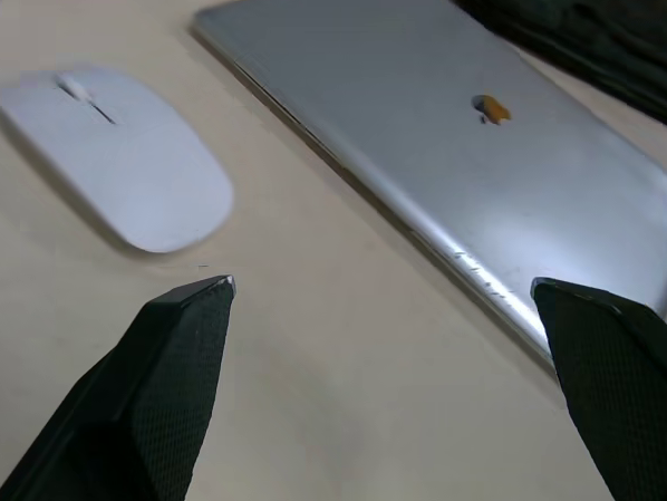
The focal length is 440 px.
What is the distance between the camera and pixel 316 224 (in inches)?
7.94

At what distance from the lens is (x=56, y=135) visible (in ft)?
0.60

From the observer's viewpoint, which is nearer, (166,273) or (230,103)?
(166,273)

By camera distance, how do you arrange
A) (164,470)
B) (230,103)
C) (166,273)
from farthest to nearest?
(230,103)
(166,273)
(164,470)

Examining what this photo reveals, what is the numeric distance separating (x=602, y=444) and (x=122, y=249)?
0.16m

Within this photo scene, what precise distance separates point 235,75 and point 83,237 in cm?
13.1

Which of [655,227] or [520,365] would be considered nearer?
[520,365]

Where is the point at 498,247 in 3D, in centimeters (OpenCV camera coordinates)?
(8.4, -0.2, 22.2)

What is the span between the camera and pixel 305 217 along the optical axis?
0.664 feet

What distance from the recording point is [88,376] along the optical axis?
0.206 ft

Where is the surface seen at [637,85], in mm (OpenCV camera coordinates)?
(279, -152, 392)

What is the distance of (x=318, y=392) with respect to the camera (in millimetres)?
155

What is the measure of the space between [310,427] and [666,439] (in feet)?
0.35

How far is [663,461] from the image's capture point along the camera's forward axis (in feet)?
0.20

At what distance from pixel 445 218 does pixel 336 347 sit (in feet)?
0.30

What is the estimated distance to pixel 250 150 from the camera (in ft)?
0.71

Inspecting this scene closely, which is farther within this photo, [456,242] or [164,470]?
[456,242]

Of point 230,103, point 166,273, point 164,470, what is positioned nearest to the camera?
point 164,470

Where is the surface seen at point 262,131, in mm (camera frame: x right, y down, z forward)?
(-37, -62, 227)

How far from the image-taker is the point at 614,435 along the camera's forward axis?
0.235 feet

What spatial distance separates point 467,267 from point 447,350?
4.6 cm

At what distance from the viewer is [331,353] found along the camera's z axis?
166 mm

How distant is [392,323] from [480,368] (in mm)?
41
